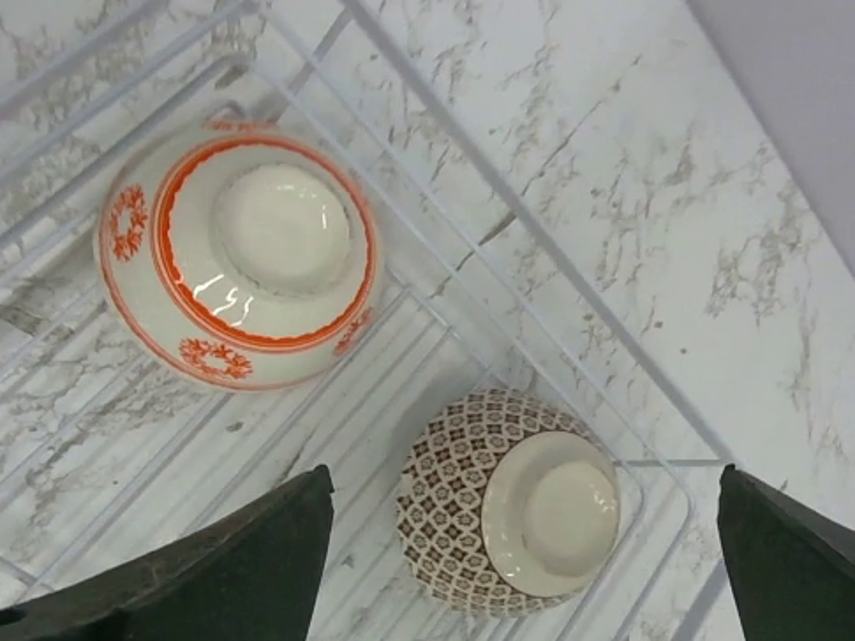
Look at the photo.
Question: Which half, top or bottom, does the red-rimmed white bowl seen at [238, 256] occupy after the frame is given a three-quarter turn anticlockwise?
Answer: top

Question: To put the red-rimmed white bowl seen at [238, 256] dead centre, is aiming the camera a bit more to the left the correct fix?
Answer: yes

